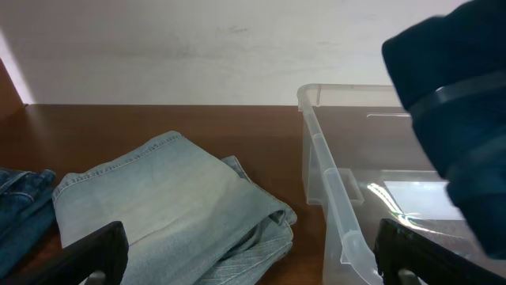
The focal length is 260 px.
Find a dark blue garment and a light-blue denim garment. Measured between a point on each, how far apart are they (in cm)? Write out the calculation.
Dark blue garment: pixel (27, 212), depth ≈ 27.9 cm
Light-blue denim garment: pixel (209, 234), depth ≈ 24.6 cm
Gap in the image plane ≈ 20.7 cm
Depth gap = 27.9 - 24.6 = 3.3 cm
Straight-line distance = √(gap in the image plane² + depth gap²) = √(20.7² + 3.3²) = 21.0 cm
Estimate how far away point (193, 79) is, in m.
0.585
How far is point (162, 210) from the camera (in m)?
0.296
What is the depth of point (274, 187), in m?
0.369
